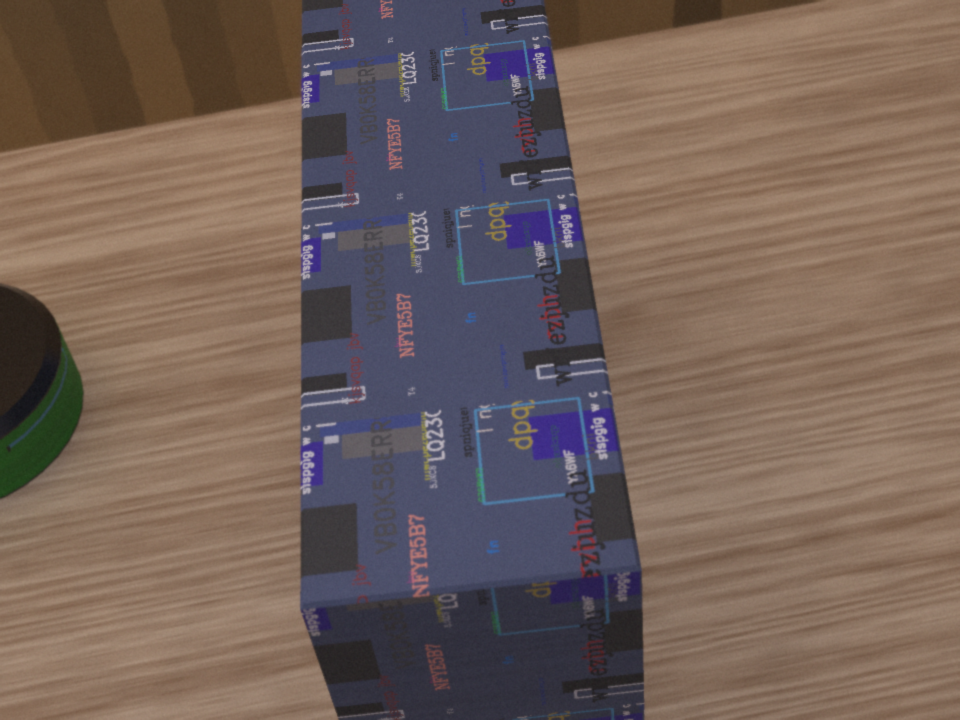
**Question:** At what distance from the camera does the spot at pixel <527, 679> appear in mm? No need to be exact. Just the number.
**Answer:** 272

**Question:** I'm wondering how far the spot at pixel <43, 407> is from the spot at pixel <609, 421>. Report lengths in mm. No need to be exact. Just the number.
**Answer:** 299

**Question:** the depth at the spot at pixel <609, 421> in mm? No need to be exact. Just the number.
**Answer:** 267

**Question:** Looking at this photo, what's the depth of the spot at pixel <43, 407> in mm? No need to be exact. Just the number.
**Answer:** 513

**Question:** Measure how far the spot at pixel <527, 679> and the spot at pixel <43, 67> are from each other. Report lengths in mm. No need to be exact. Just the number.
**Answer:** 617

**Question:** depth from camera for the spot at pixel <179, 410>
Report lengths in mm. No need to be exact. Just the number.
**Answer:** 543

